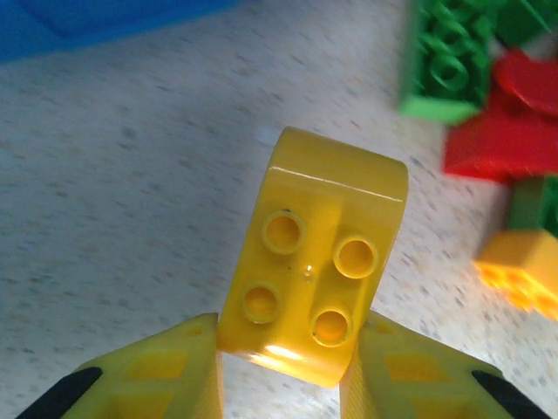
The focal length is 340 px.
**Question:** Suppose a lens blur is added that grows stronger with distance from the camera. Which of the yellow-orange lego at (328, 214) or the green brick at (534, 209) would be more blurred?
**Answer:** the green brick

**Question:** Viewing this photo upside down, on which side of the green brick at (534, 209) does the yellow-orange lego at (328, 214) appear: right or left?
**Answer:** right

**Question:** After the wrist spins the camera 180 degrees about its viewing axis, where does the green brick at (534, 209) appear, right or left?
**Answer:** left

